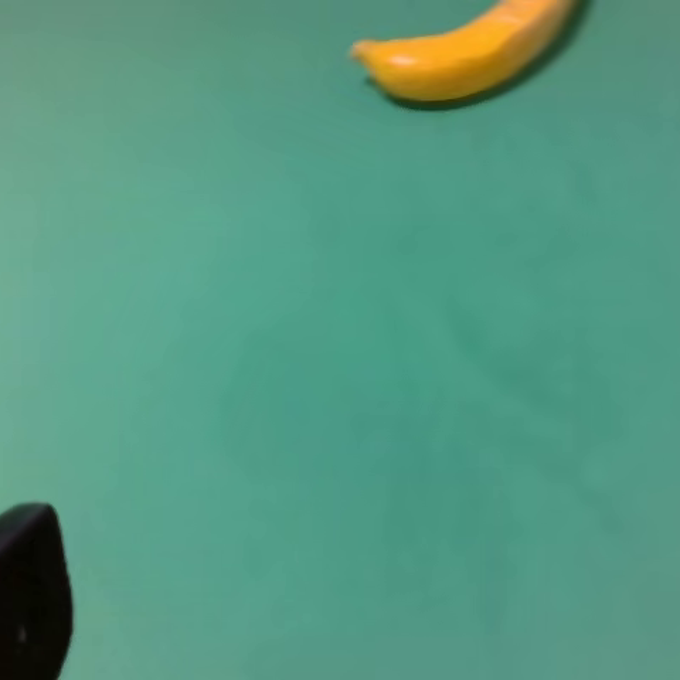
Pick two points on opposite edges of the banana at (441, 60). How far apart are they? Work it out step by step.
Physical span ≈ 12.2 cm
Endpoints: (375, 80), (563, 25)
Span in the image = sqrt((563 - 375)^2 + (80 - 25)^2) = 196 px
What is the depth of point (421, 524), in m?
0.370
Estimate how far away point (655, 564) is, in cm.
35.7
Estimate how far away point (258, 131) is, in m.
0.503
